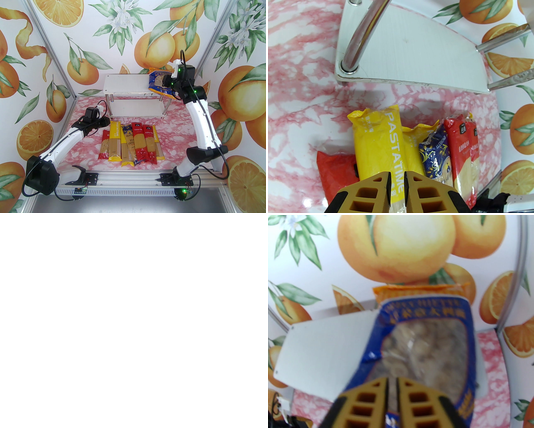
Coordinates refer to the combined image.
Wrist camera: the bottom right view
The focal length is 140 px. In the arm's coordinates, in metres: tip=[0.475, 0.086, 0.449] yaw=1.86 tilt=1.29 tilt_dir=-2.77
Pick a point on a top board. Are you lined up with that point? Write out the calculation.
Top board: at (330, 348)
Spot straight below the gripper: (414, 403)
Gap right in the image ≈ -0.161 m
Gap up in the image ≈ 0.110 m
Image right, in the arm's axes = (cos(yaw), sin(yaw)) = (cos(1.86), sin(1.86)) = (-0.285, 0.958)
Image up, in the arm's axes = (-sin(yaw), cos(yaw)) = (-0.958, -0.285)
Move = gap right * image right + gap up * image up = -0.161 * (-0.285, 0.958) + 0.110 * (-0.958, -0.285) = (-0.059, -0.186) m
Target = tip + move = (0.475, 0.086) + (-0.059, -0.186) = (0.416, -0.100) m
Length of the move = sqrt((-0.059)^2 + (-0.186)^2) = 0.195 m
Lined up (within 0.02 m)? 0.195 >= 0.02, so no
